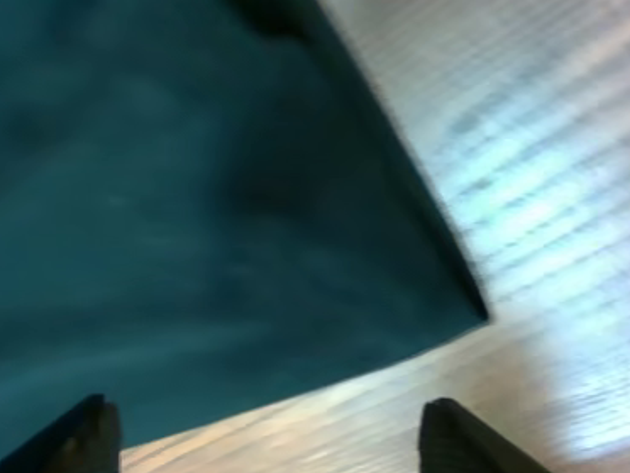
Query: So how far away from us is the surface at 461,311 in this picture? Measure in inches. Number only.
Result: 7.7
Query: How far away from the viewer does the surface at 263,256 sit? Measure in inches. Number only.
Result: 7.3
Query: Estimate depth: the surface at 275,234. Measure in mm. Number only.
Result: 181
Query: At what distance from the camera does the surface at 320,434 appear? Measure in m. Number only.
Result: 0.236
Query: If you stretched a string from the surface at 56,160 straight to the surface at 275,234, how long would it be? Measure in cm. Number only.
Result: 7.4
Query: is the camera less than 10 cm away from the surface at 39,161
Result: No
